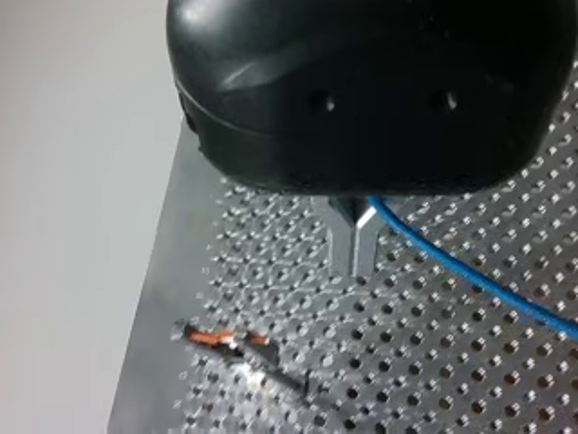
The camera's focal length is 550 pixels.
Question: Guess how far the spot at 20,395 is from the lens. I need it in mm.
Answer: 421mm

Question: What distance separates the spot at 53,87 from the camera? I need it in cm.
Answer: 56cm

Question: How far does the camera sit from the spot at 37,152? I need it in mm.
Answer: 526mm

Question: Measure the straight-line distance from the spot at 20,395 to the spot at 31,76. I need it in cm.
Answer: 32cm

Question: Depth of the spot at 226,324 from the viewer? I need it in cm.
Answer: 41cm

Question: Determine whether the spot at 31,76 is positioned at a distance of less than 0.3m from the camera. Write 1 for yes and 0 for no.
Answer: 0

